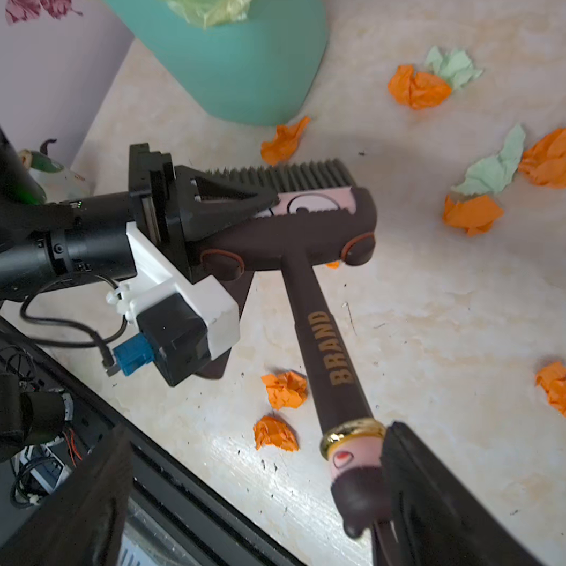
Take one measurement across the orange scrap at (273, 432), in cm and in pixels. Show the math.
True span ≈ 4.3 cm
Edge pixels: (253, 431), (294, 434)
Apparent span = sqrt((294 - 253)^2 + (434 - 431)^2) = 41 px
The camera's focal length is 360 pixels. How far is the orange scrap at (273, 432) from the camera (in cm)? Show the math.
Distance from the camera = focal length * true span / apparent span = 360 * 4.3 / 41 = 37.8 cm
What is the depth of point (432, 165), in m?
0.416
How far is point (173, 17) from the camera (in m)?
0.363
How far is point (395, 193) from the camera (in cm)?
42.3
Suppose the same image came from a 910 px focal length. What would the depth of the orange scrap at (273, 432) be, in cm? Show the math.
Distance from the camera = focal length * true span / apparent span = 910 * 4.3 / 41 = 95.4 cm
